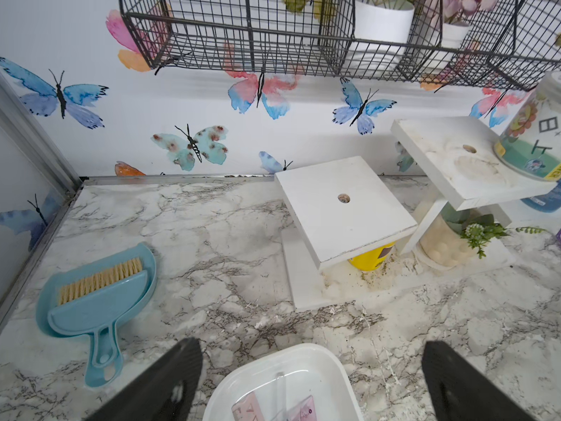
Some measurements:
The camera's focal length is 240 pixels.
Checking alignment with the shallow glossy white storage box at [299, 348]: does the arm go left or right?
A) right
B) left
B
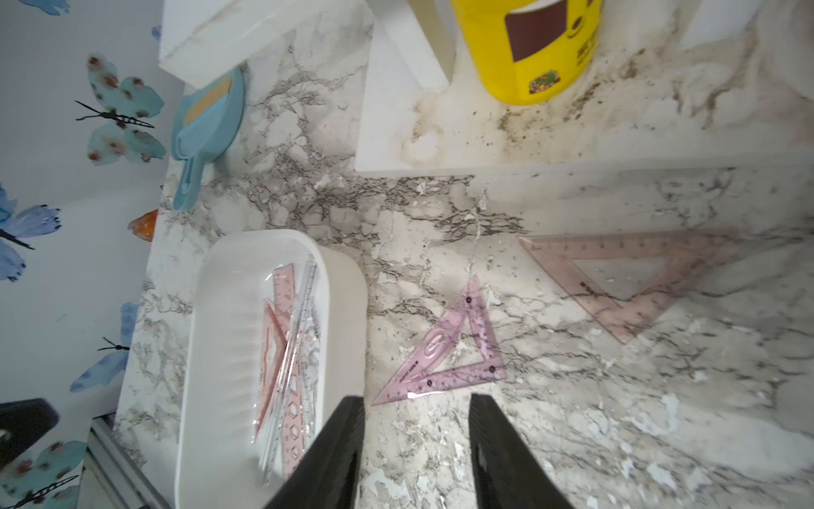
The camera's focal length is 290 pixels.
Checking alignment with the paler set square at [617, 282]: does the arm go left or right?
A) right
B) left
A
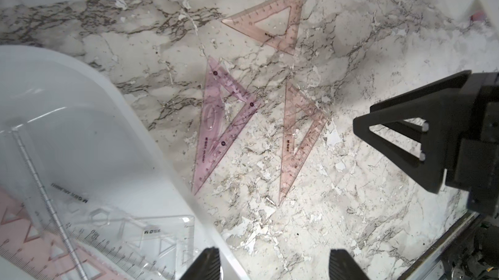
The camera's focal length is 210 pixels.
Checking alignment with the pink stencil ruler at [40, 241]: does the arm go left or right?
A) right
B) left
B
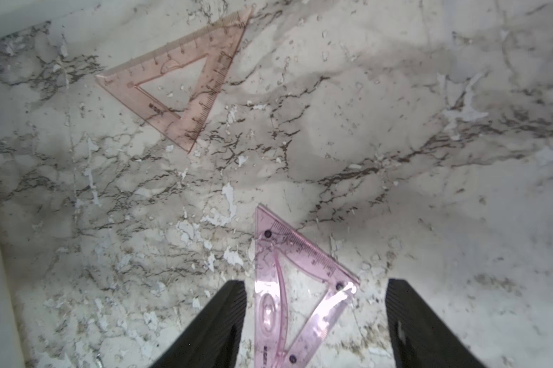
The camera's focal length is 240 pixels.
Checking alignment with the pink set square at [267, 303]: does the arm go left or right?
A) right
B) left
B
